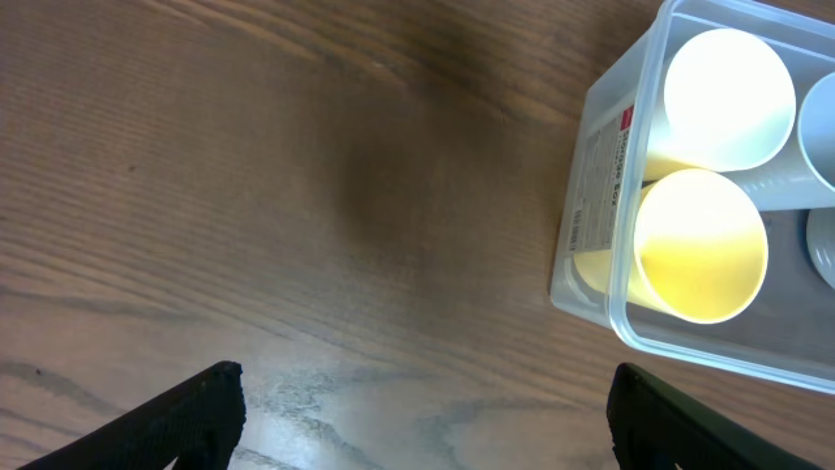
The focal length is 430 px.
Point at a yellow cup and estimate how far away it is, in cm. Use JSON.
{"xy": [699, 260], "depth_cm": 24.0}
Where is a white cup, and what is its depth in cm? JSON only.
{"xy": [723, 115], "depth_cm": 22.2}
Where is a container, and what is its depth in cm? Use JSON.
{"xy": [773, 345], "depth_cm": 31.0}
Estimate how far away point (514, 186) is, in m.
0.29
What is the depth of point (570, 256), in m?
0.27
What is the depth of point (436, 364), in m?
0.28
